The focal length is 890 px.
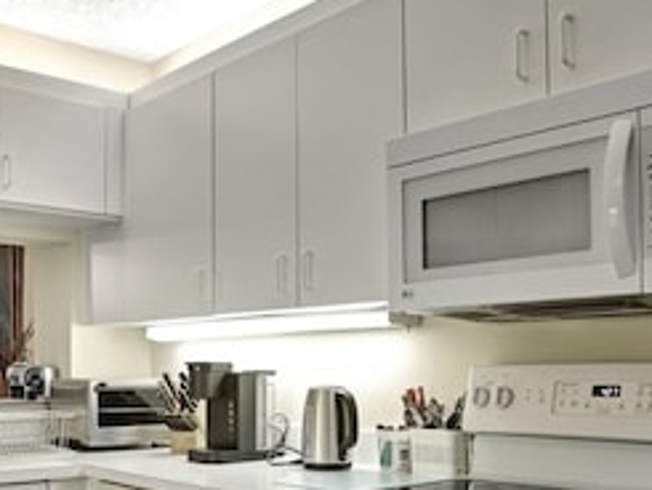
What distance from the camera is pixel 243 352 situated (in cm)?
321

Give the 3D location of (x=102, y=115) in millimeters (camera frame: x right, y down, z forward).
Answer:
(-824, -466, 3303)

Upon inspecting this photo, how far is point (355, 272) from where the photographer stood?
2.36m

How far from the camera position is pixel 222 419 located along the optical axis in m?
2.80

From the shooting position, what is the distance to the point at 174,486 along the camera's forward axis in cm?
228

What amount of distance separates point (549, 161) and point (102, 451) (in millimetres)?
1905

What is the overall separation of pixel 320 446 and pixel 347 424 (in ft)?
0.31

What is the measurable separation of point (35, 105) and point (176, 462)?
52.9 inches

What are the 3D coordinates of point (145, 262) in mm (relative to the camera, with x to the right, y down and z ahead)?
(-648, 66, 3161)

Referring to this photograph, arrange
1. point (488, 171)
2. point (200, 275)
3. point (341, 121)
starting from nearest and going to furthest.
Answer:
point (488, 171) < point (341, 121) < point (200, 275)

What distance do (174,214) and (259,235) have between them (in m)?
0.49

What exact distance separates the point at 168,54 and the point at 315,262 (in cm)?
161

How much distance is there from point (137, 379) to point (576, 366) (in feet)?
6.36

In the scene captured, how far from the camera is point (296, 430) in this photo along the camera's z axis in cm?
297

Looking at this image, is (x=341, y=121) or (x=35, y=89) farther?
(x=35, y=89)

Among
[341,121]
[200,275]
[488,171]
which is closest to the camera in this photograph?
[488,171]

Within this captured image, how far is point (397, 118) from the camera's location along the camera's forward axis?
90.8 inches

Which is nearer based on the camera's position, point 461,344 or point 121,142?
point 461,344

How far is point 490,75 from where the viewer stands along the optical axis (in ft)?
6.89

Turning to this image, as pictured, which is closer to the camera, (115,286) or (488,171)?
(488,171)

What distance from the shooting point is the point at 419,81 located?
226cm

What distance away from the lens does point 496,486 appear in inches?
83.4

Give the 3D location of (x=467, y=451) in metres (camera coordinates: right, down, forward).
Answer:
(0.37, 0.55, 2.33)
